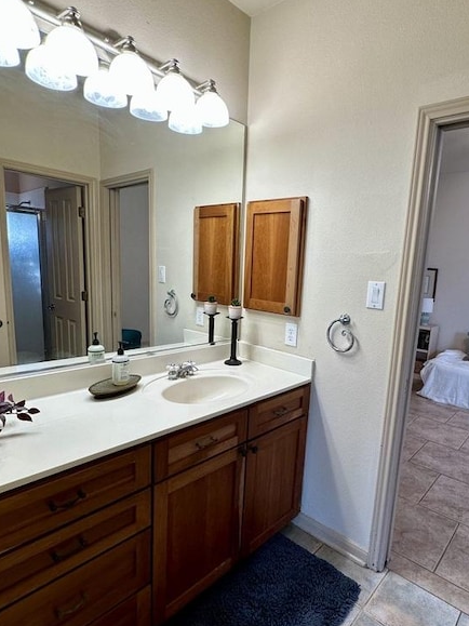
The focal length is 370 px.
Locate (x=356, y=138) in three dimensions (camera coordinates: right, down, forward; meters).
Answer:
(0.54, -0.76, 1.60)

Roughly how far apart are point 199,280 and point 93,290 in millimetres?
604

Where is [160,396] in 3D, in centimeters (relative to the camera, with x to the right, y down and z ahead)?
(-30, 36, 159)

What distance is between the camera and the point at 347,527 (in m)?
1.75

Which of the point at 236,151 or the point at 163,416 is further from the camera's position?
the point at 236,151

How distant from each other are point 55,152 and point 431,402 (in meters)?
3.96

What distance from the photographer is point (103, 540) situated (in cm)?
113

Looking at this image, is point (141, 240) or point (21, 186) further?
point (141, 240)

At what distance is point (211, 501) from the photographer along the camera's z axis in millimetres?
1429

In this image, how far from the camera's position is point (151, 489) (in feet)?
4.02

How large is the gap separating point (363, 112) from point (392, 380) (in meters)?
1.16

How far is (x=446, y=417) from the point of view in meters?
3.39

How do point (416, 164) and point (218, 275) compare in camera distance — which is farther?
point (218, 275)

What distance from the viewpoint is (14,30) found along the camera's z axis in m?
1.32

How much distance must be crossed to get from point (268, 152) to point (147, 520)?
1753 millimetres

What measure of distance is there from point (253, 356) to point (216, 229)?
0.74 m

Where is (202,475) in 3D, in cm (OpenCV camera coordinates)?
(-11, 61, 137)

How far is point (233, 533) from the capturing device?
61.7 inches

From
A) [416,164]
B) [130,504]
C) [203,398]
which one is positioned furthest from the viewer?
[203,398]

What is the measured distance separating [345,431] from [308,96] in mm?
1612

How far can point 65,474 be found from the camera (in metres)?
1.03

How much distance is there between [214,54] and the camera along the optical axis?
6.10 feet

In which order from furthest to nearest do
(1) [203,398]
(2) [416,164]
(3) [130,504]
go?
(1) [203,398] → (2) [416,164] → (3) [130,504]
